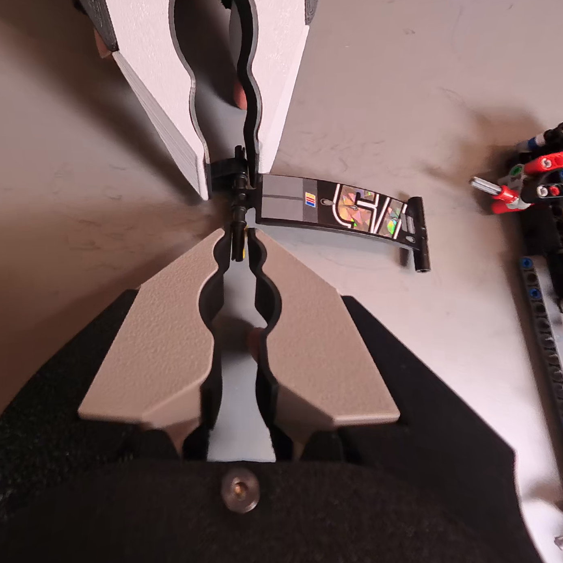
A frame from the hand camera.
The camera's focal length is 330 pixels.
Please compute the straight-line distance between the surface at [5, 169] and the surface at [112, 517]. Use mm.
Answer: 158 millimeters
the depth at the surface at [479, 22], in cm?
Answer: 21 centimeters
